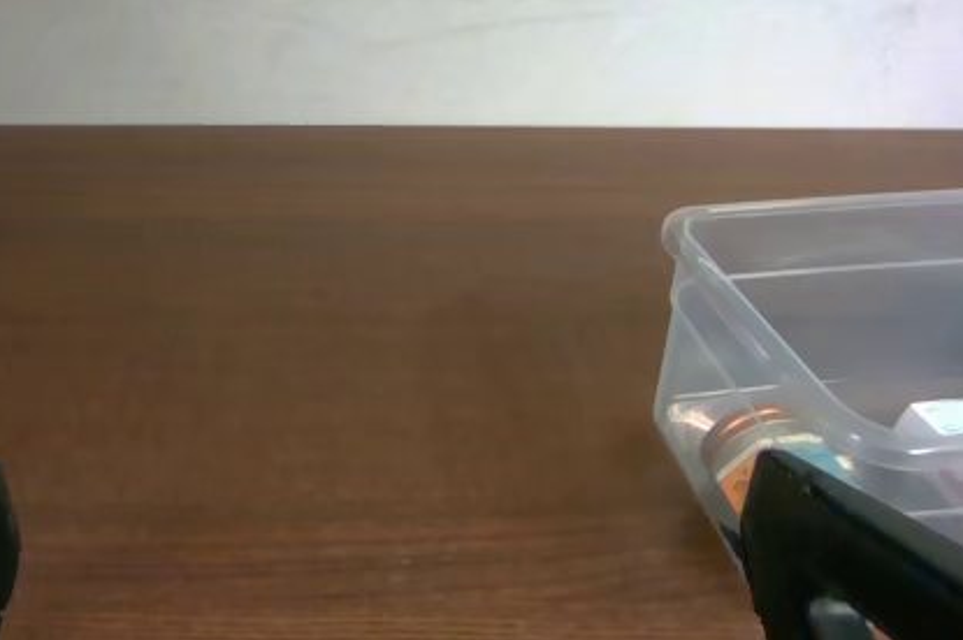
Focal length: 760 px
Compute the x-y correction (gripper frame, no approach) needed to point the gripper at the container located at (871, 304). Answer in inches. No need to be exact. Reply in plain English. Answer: To line the gripper up with the container located at (871, 304) in its own frame, it should move 9 inches right and 4 inches down.
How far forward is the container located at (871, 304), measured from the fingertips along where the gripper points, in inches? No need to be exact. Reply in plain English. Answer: 8 inches along the approach axis.
